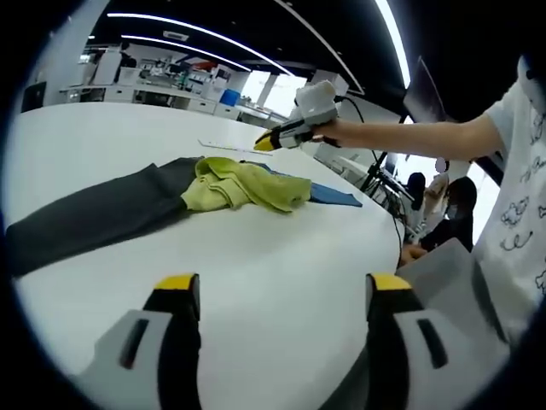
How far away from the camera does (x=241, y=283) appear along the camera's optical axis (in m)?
0.18

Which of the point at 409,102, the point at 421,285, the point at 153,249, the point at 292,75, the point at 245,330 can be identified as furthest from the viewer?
the point at 292,75

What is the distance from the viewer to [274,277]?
20.6cm

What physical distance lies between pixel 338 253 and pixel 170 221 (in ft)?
0.92

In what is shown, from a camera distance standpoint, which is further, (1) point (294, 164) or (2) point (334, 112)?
(1) point (294, 164)

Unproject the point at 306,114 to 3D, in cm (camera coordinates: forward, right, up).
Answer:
(29.8, 4.7, 15.7)

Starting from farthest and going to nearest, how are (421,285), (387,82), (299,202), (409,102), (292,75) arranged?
1. (292,75)
2. (387,82)
3. (409,102)
4. (299,202)
5. (421,285)

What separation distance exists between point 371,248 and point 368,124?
27.9cm

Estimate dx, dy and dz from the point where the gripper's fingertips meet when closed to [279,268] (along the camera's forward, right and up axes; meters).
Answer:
(0.098, 0.001, -0.036)

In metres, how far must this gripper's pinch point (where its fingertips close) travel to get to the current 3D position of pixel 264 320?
0.07

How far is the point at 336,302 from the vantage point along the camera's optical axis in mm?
204

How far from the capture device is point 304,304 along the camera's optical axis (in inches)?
7.29

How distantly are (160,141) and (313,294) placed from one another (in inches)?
19.32

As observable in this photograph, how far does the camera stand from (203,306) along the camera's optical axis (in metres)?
0.14

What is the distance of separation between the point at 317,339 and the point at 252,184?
27.5 cm

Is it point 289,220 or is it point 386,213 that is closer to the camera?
point 289,220

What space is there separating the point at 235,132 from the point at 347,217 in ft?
2.08

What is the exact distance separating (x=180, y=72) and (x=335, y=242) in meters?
6.58

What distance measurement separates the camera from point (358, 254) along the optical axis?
33.6 cm

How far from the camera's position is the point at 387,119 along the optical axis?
419.9 cm

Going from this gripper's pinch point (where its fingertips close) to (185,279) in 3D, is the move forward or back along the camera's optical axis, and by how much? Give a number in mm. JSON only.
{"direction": "back", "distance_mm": 34}

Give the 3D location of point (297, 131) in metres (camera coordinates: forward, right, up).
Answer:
(0.330, 0.032, 0.134)

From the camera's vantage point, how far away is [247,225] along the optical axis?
0.883 ft

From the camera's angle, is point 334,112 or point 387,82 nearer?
point 334,112

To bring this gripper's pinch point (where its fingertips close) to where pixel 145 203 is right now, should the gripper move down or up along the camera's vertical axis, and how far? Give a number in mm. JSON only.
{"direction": "up", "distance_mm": 48}

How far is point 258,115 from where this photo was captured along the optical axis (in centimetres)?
288.6

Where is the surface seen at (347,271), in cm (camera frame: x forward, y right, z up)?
(27.3, 11.3, -11.7)
